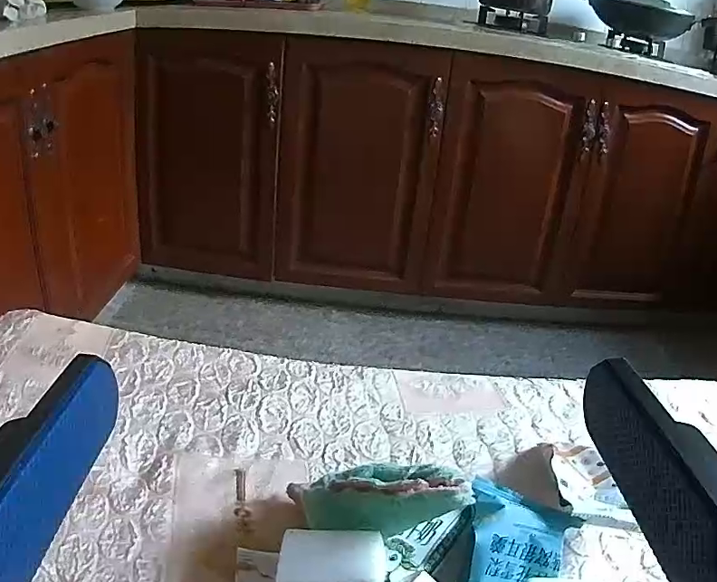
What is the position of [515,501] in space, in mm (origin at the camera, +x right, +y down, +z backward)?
(106, 146, -354)

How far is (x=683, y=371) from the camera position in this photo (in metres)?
1.436

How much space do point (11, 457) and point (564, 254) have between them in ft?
5.116

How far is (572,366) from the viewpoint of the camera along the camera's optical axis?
145.6 centimetres

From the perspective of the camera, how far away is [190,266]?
5.078 feet

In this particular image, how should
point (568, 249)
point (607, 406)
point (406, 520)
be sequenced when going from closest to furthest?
point (607, 406)
point (406, 520)
point (568, 249)

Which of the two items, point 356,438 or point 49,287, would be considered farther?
point 49,287

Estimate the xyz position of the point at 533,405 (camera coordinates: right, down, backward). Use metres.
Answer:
(0.167, 0.113, -0.513)

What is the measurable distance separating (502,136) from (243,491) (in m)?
1.160

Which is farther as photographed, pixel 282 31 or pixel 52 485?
pixel 282 31

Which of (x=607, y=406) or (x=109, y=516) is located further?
(x=109, y=516)

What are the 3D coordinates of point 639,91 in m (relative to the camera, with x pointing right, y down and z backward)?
(0.731, -0.491, -1.246)

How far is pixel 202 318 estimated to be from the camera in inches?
58.09

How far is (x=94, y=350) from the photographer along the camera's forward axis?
1.648 ft

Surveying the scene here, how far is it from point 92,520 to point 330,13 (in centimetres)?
124.6

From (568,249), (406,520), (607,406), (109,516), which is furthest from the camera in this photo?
(568,249)

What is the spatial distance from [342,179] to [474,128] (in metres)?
0.358

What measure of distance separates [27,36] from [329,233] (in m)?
0.909

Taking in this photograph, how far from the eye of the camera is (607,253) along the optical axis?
4.890ft

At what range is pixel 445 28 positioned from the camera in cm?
119.5

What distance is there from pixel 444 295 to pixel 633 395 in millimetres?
1482

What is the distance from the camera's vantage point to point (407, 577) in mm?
295

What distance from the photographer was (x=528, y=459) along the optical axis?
45.1cm
